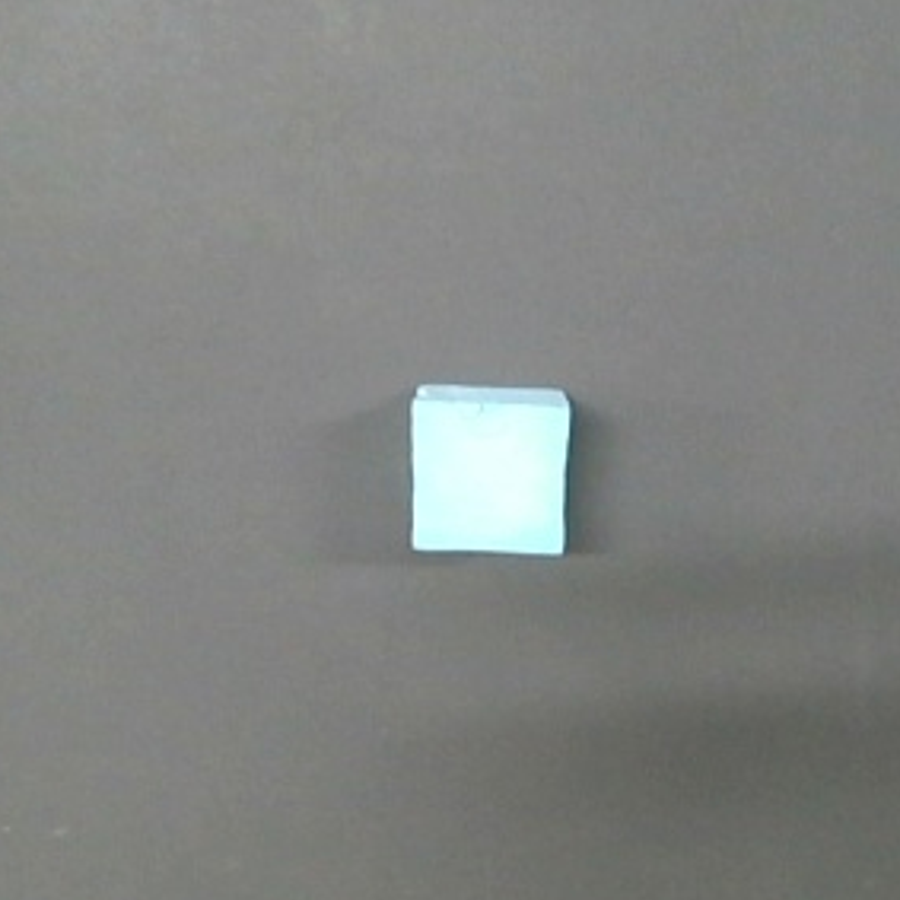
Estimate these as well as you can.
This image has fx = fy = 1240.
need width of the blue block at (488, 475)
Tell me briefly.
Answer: Just about 0.061 meters.
